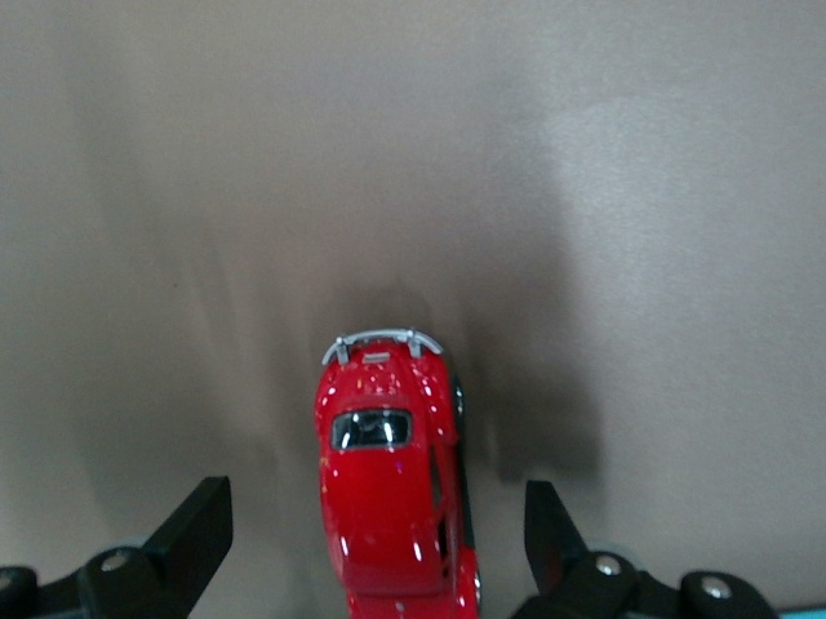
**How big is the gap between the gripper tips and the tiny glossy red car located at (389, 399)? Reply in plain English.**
The distance from the fingertips to the tiny glossy red car located at (389, 399) is 4.0 cm.

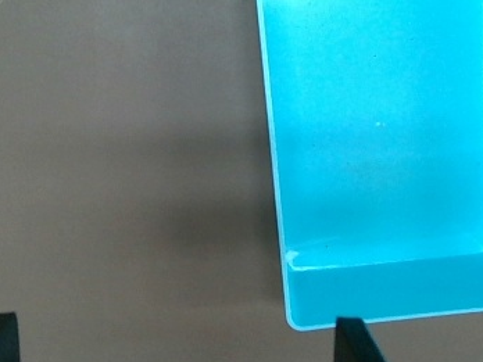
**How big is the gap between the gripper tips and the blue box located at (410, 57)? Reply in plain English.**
The distance from the fingertips to the blue box located at (410, 57) is 44.4 cm.

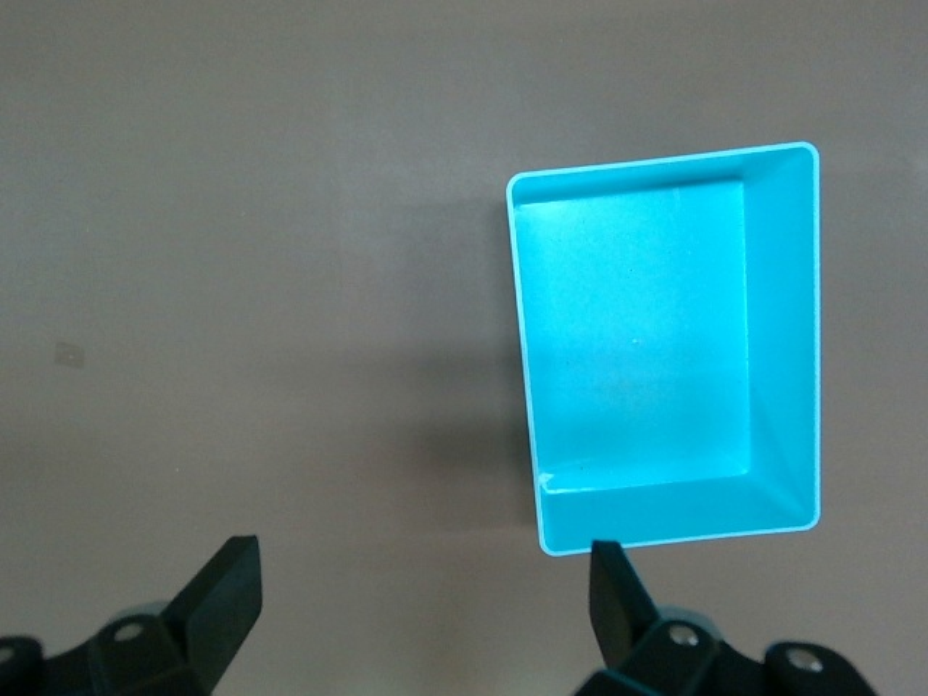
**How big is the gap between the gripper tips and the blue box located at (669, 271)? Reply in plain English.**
The distance from the fingertips to the blue box located at (669, 271) is 44.8 cm.

